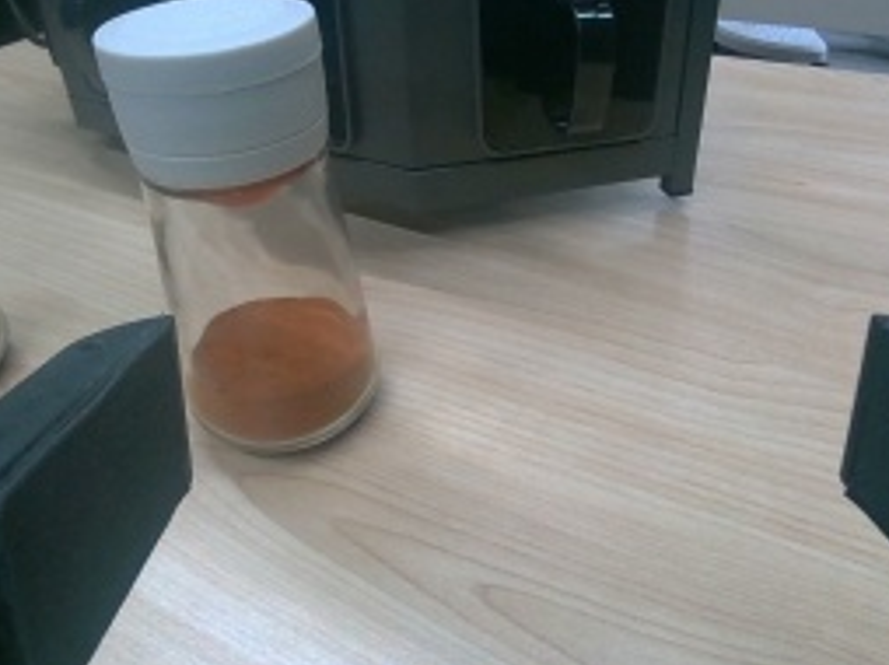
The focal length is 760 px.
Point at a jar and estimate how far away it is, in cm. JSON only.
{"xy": [211, 57], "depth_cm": 19.5}
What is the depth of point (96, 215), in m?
0.390
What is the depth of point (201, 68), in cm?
19.6
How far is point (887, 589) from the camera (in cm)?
22.0
